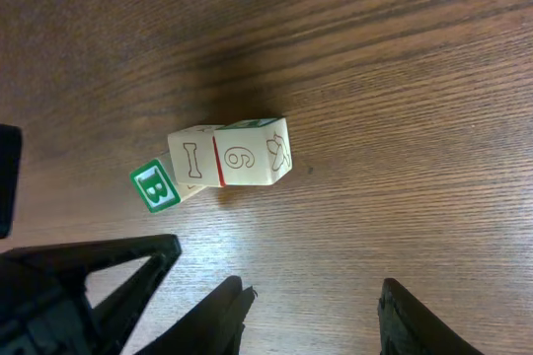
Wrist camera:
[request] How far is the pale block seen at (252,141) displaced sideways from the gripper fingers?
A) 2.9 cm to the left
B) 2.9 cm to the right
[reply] A) 2.9 cm to the left
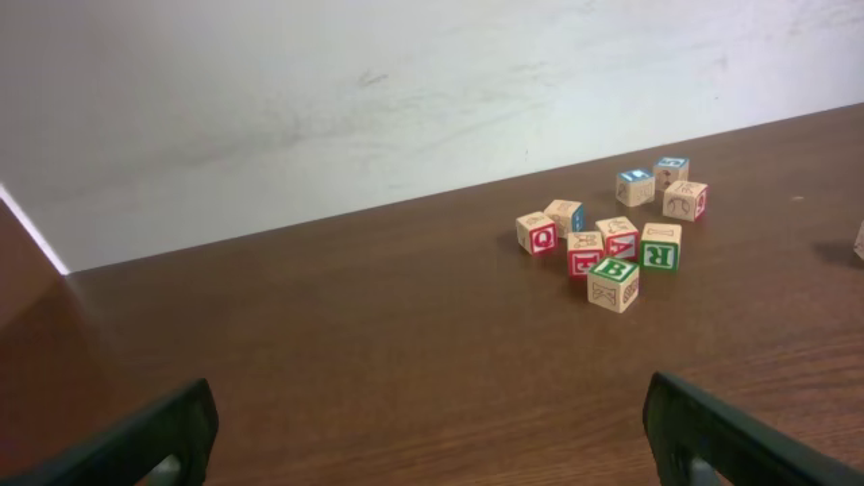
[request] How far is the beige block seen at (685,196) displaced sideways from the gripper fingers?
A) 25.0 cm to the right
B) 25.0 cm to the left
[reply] A) 25.0 cm to the right
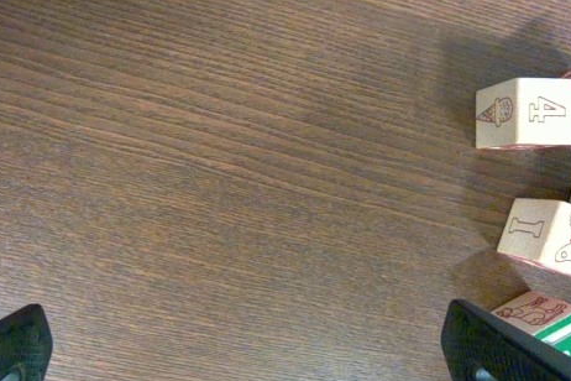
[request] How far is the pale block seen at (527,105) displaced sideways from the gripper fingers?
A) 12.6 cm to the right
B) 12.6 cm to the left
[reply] A) 12.6 cm to the right
